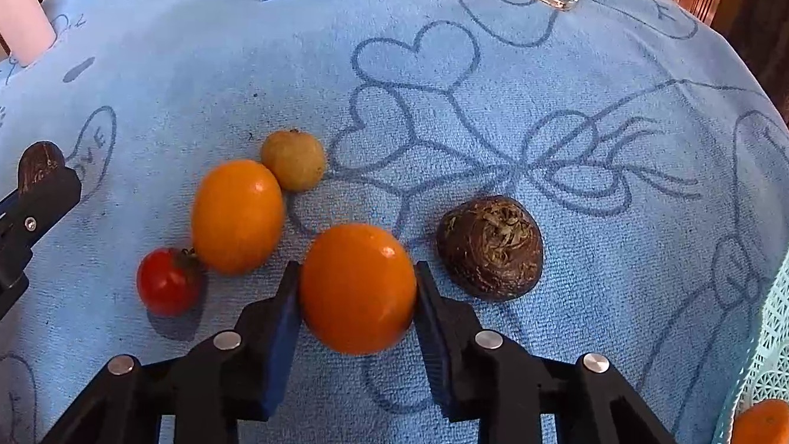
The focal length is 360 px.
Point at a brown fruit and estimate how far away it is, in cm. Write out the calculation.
Position in the image: (294, 156)
Edges: (275, 132), (316, 184)
Apparent span = √((316 − 275)² + (184 − 132)²) = 66 px
Actual span ≈ 2.8 cm
Distance from the camera = focal length × actual span / apparent span = 360 × 2.8 / 66 = 15.3 cm
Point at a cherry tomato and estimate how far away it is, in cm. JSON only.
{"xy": [170, 275], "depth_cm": 11.8}
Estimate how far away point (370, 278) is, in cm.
9.9
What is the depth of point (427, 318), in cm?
8.9
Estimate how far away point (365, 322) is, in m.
0.097
